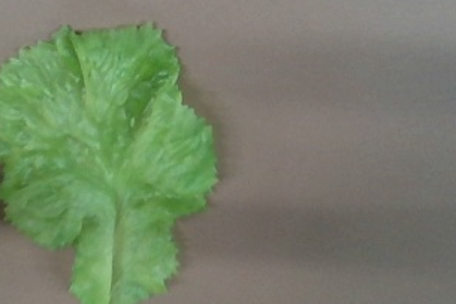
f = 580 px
Grasp planning: width of the green lettuce leaf?

A grasp on the green lettuce leaf requires a jaw opening of about 11.0 cm.

What distance separates the green lettuce leaf from the camera?

Along the camera's viewing axis, the green lettuce leaf is 29.0 cm out.

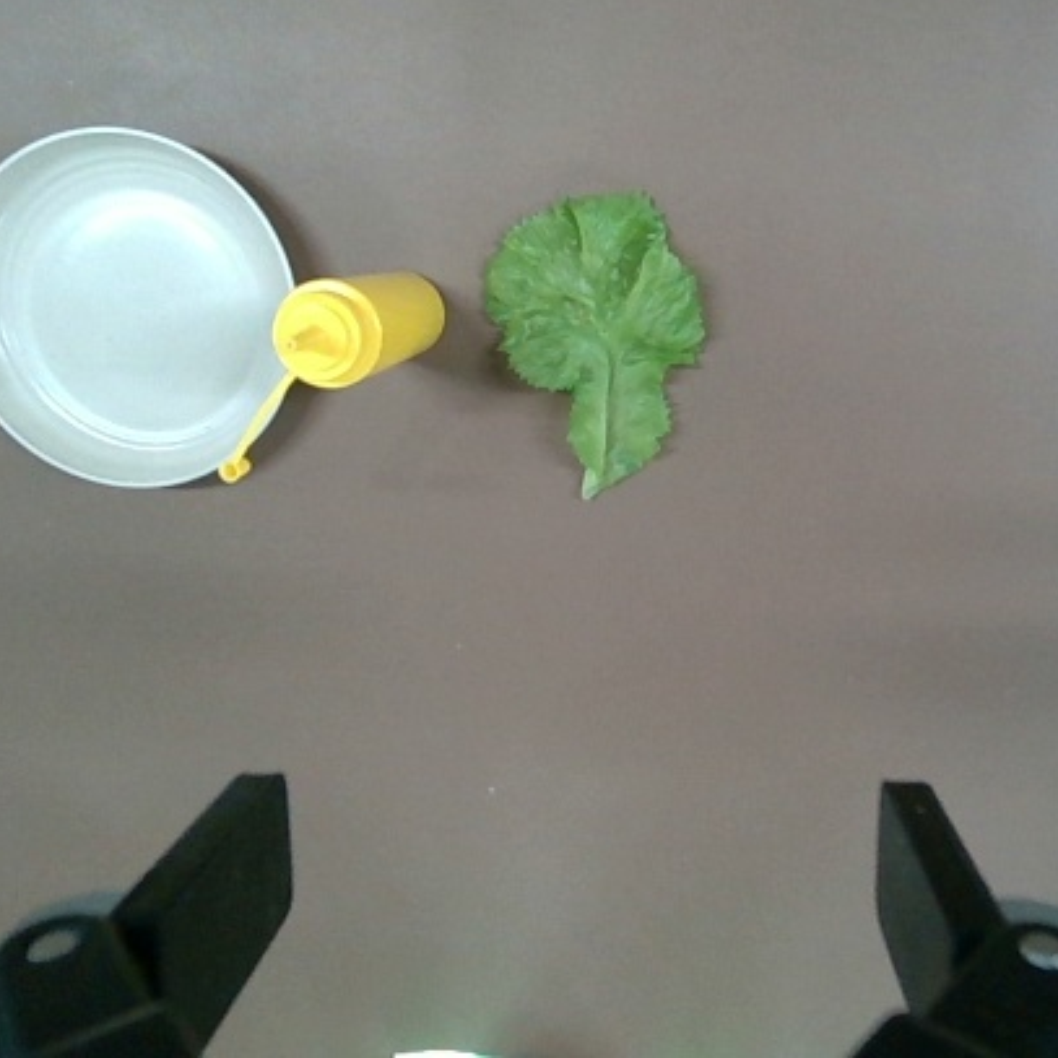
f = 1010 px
Grasp planning: width of the leaf?

A grasp on the leaf requires a jaw opening of about 10.9 cm.

What distance separates the leaf from the camera?

Along the camera's viewing axis, the leaf is 55.5 cm out.

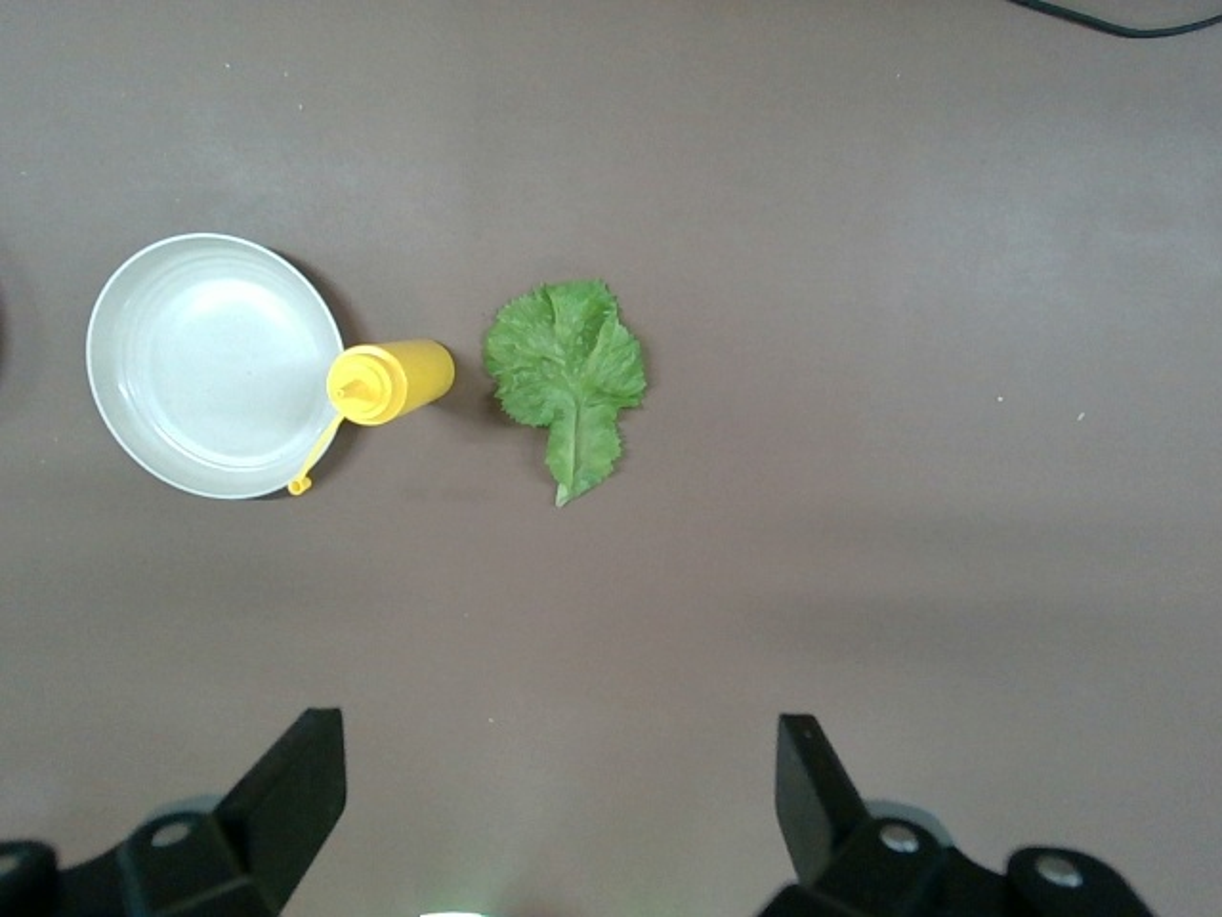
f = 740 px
What distance separates the green lettuce leaf from the camera?

Along the camera's viewing axis, the green lettuce leaf is 55.2 cm out.

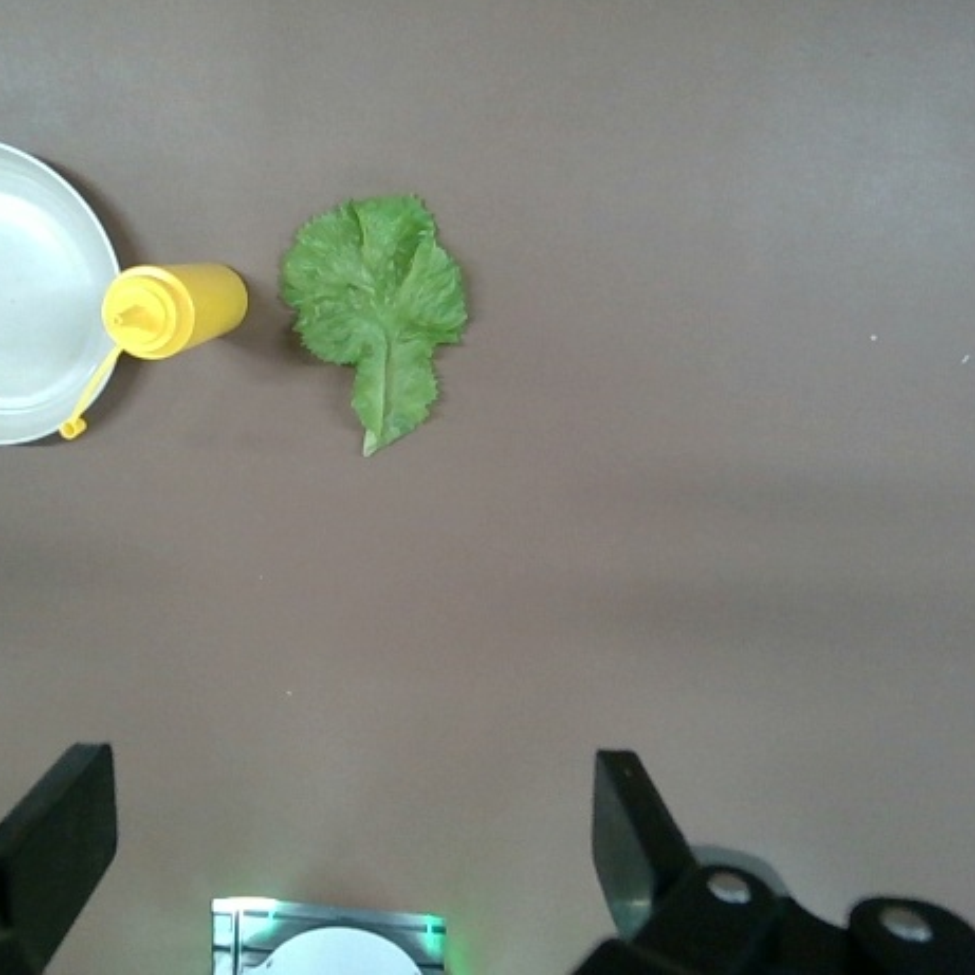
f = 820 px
What distance separates the green lettuce leaf from the camera?

Along the camera's viewing axis, the green lettuce leaf is 53.2 cm out.

